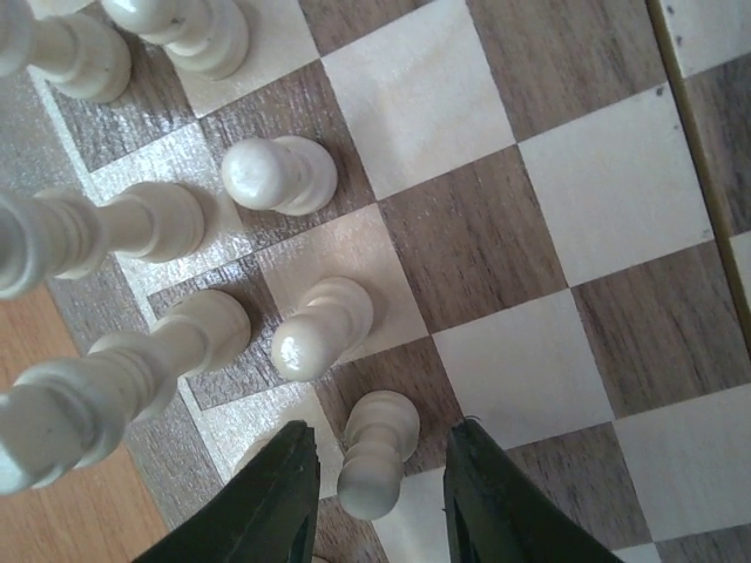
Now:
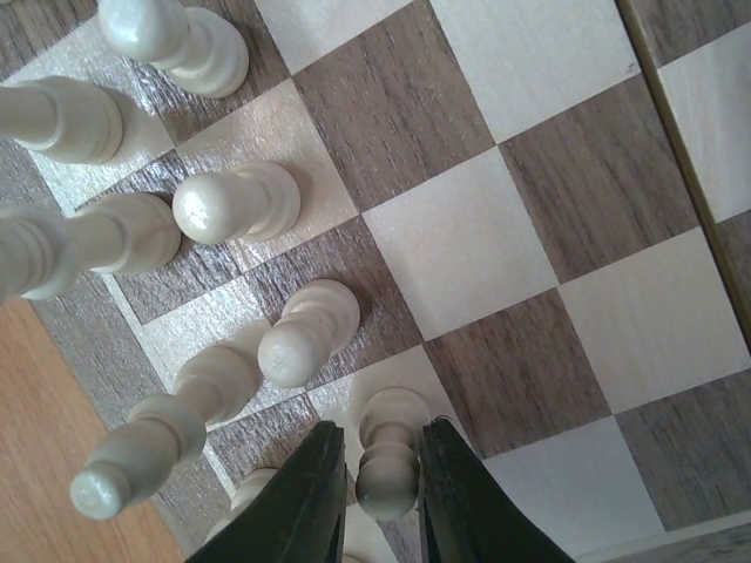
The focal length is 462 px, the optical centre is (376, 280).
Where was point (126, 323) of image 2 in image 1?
[186, 406]
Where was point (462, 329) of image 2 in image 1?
[517, 448]
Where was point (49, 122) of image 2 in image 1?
[147, 236]
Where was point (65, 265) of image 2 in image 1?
[164, 394]
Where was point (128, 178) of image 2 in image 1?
[204, 275]
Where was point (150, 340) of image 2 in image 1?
[208, 425]
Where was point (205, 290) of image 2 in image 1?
[269, 386]
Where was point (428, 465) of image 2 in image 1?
on the gripper
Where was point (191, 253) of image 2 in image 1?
[259, 351]
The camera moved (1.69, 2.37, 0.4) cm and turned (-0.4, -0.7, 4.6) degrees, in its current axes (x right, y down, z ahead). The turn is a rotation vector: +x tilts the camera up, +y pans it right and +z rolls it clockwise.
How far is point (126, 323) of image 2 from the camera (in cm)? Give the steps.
Match in image 1: (186, 406)
Lens distortion: small
With the camera's turn undone = (186, 406) rotated by (0.4, 0.7, -4.6) degrees = (203, 416)
Parallax in y = 416 - 323 = 93 px
Pixels from centre = 416 - 280 = 136 px
Depth = (focal length * move down - pixels from centre * move ahead) / parallax = (462 * 2.37 - 136 * 0.4) / 93 = (1094.94 - 54.4) / 93 = 1040.54 / 93 = 11.2 cm
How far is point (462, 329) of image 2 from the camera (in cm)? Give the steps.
Match in image 1: (517, 448)
Lens distortion: small
With the camera's turn undone = (517, 448) rotated by (0.4, 0.7, -4.6) degrees = (536, 433)
Parallax in y = 433 - 329 = 104 px
Pixels from centre = 433 - 280 = 153 px
Depth = (focal length * move down - pixels from centre * move ahead) / parallax = (462 * 2.37 - 153 * 0.4) / 104 = (1094.94 - 61.2) / 104 = 1033.74 / 104 = 9.9 cm
